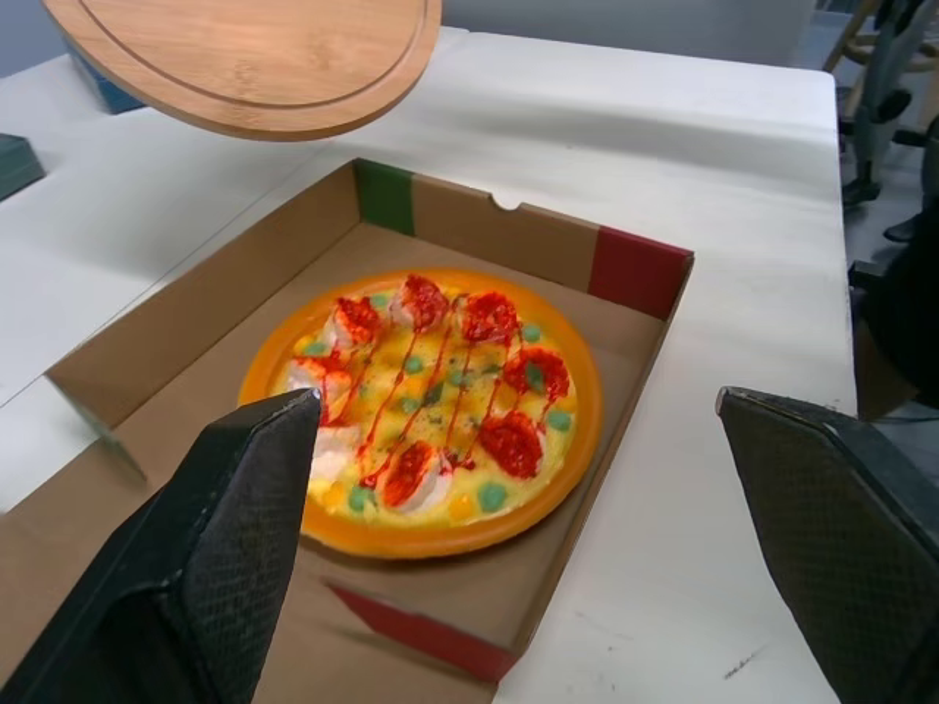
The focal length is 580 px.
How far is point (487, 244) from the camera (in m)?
0.356
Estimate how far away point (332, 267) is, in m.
0.363
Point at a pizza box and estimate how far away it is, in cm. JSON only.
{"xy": [435, 629], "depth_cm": 18.5}
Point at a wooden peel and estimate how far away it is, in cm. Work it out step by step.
Location: (272, 69)
Edges: (101, 70), (421, 70)
Size in pixels = 421 - 101 = 320 px
True size ≈ 15.1 cm
Distance from the camera = focal length * true size / size in pixels = 580 * 15.1 / 320 = 27.4 cm
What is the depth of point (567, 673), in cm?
20.4
